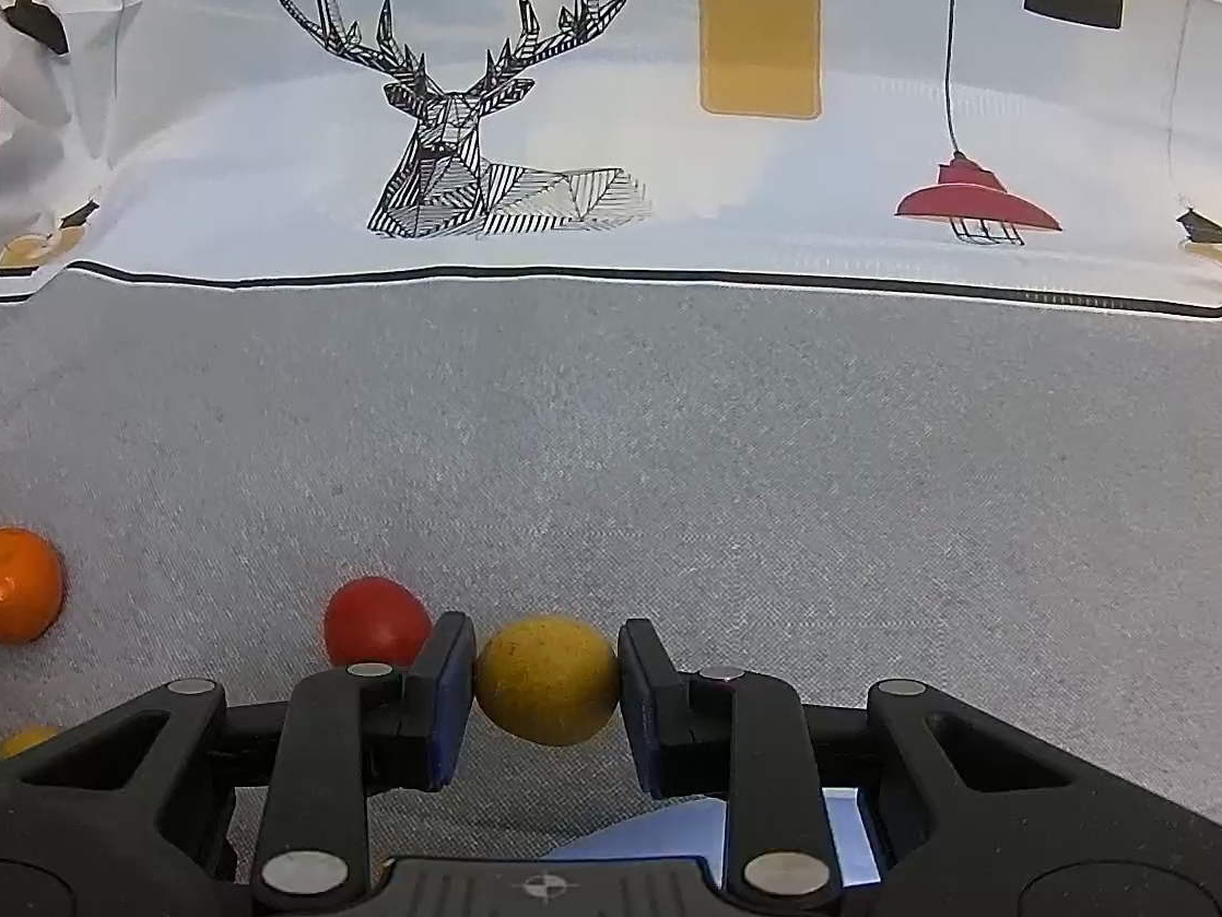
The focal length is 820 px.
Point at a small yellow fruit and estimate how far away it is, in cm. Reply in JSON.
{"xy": [545, 676], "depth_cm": 13.3}
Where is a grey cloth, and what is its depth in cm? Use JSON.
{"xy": [1141, 538], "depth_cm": 22.0}
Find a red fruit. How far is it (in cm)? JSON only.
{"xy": [376, 621], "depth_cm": 21.6}
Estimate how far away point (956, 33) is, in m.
0.343
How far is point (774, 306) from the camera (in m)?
0.302
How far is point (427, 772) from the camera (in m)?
0.099
